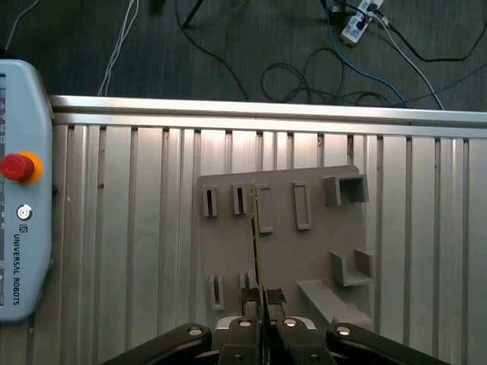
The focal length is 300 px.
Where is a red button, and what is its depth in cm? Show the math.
Position in the image: (17, 167)
Edges: (17, 153), (17, 180)
Size in pixels = 180 - 153 = 27 px
True size ≈ 2.8 cm
Distance = focal length × true size / size in pixels = 300 × 2.8 / 27 = 31.1 cm
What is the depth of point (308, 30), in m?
1.25
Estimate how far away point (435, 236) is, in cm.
39.4
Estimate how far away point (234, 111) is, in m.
0.39
